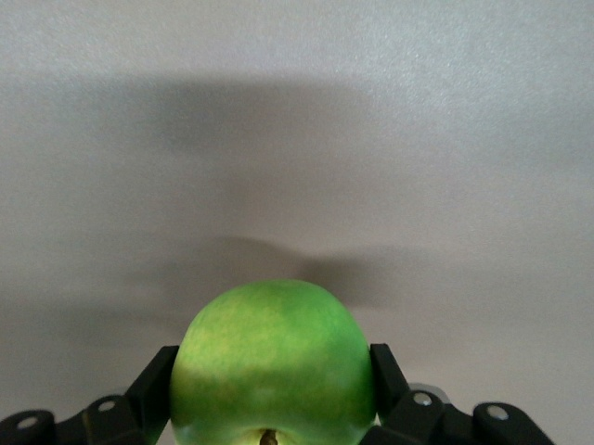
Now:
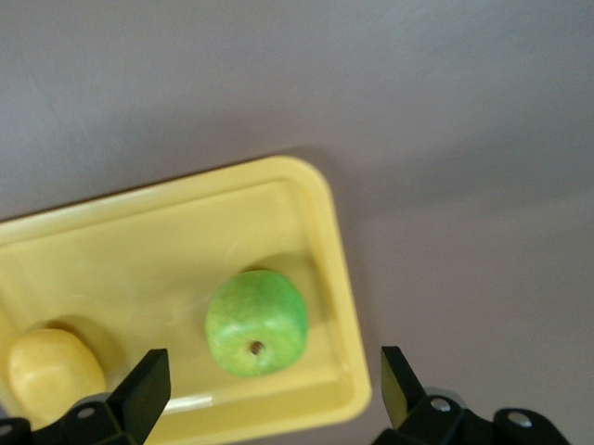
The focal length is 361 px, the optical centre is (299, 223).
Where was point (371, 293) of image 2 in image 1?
out of view
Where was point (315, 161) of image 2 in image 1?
out of view
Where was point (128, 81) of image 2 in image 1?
out of view
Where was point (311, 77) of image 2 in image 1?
out of view
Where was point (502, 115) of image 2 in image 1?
[66, 178]
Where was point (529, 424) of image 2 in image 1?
on the gripper
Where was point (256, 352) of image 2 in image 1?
out of view
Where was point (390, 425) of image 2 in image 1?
on the gripper
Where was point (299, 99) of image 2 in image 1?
out of view
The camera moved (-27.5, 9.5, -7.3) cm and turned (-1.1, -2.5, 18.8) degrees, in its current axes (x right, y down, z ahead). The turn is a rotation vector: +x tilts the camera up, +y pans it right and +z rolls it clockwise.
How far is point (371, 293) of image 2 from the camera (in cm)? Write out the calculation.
Match in image 1: out of view, so can't triangulate
Depth by eye ≈ 33.0 cm
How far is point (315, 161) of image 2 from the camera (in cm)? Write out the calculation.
Match in image 1: out of view, so can't triangulate
Depth by eye ≈ 28.3 cm
